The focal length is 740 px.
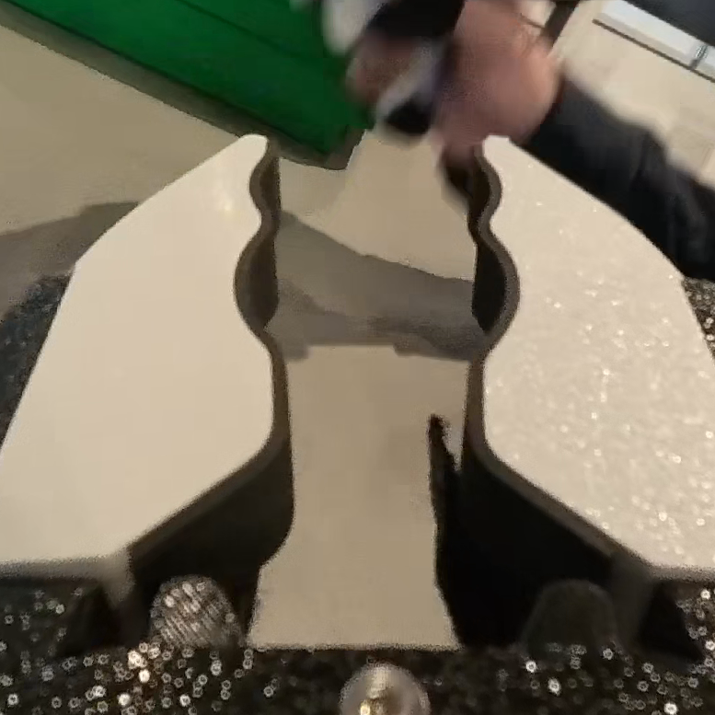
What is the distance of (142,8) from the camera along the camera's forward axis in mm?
421

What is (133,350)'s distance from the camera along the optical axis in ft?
0.279

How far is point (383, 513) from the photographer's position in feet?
0.771

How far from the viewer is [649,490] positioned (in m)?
0.072

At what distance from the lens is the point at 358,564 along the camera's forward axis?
0.216m

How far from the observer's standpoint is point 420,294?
1.184 ft

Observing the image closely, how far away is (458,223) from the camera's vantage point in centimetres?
46.9

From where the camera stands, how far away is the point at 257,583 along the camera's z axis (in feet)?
0.640
